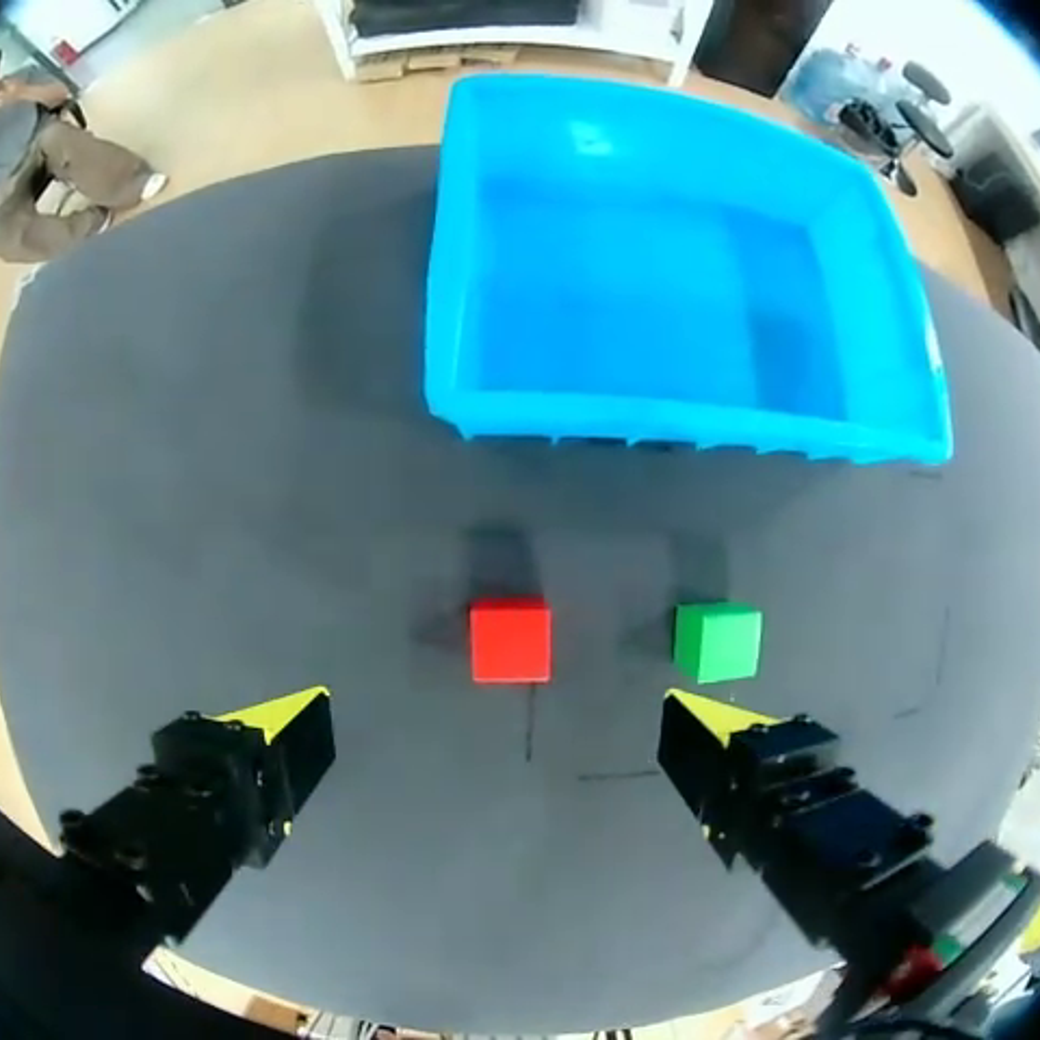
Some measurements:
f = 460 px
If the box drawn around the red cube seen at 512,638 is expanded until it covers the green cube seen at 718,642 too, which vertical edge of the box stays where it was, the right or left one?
left

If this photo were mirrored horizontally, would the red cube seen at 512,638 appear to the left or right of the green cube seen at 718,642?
right

